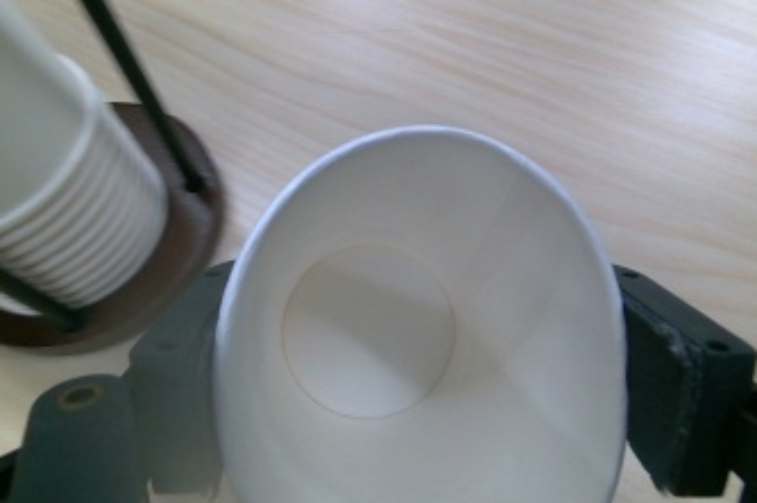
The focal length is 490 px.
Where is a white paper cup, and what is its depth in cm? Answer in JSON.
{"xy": [420, 359], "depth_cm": 13.3}
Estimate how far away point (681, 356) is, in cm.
7.0
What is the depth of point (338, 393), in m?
0.13
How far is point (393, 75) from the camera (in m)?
0.22
